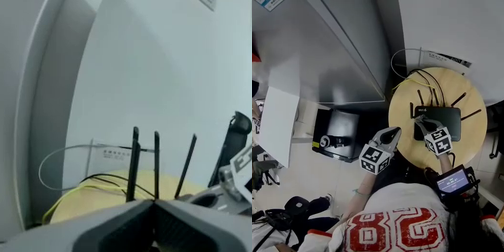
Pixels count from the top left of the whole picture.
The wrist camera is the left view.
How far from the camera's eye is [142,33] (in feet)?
1.594

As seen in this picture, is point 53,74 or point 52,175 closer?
point 53,74

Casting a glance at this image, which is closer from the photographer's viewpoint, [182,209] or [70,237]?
[70,237]

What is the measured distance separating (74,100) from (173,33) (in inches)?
18.59

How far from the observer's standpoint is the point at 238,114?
901 mm

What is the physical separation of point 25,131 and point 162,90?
55.8cm

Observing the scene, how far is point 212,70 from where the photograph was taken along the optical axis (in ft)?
2.029

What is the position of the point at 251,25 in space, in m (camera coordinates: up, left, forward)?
(1.060, -1.238, 0.966)

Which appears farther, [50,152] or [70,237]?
[50,152]

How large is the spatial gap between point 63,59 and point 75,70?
7.2 centimetres

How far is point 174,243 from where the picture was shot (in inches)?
2.83

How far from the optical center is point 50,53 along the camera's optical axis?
564mm

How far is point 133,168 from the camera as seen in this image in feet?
0.625

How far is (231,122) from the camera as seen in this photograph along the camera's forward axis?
87.7 centimetres

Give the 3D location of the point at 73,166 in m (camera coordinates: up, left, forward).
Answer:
(-0.152, 0.203, 0.528)

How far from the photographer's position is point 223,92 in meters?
0.677

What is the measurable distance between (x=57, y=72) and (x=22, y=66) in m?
0.485
